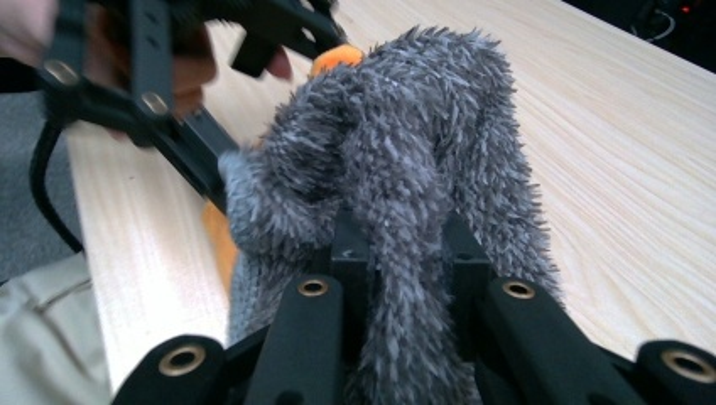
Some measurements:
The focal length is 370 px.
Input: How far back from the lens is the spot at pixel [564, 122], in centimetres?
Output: 31.8 centimetres.
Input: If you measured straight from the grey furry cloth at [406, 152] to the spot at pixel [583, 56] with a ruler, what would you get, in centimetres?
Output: 42.8 centimetres.
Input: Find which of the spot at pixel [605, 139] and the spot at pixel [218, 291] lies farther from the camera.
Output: The spot at pixel [605, 139].
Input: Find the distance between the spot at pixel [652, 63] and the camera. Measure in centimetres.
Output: 40.9 centimetres.
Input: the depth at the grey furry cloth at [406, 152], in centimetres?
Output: 8.3 centimetres.
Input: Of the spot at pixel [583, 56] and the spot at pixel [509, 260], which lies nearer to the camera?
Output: The spot at pixel [509, 260].
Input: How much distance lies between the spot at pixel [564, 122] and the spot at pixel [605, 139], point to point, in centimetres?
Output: 3.5 centimetres.
